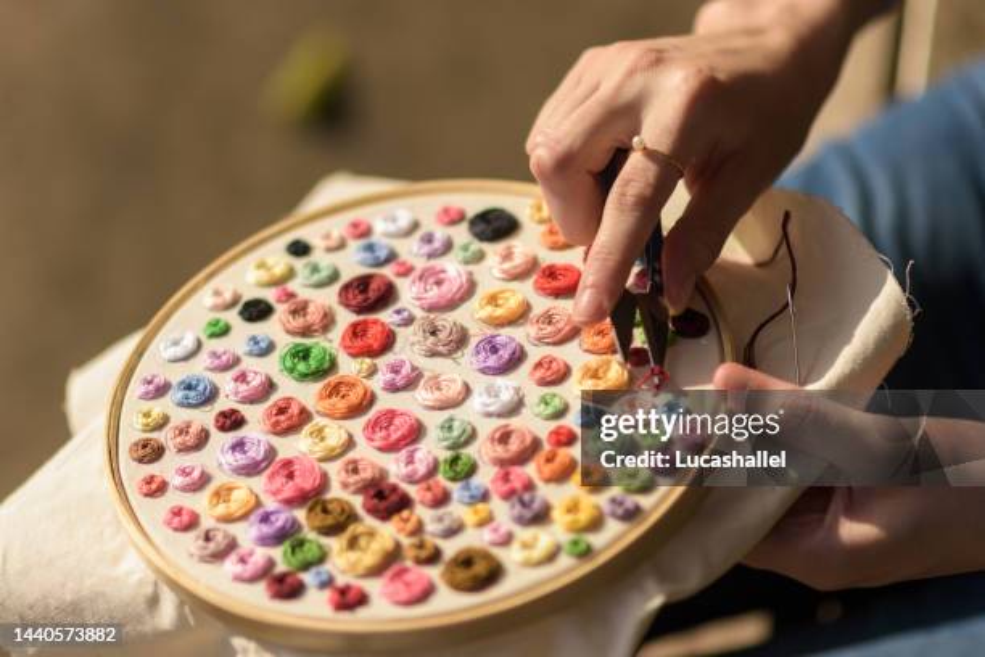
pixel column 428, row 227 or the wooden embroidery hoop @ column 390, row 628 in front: The wooden embroidery hoop @ column 390, row 628.
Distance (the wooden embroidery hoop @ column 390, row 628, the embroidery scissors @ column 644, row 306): 16 centimetres.
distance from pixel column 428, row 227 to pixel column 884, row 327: 20 centimetres.
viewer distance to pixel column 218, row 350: 68 centimetres.
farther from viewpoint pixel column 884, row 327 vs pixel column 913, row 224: Pixel column 913, row 224.
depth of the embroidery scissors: 64 centimetres.
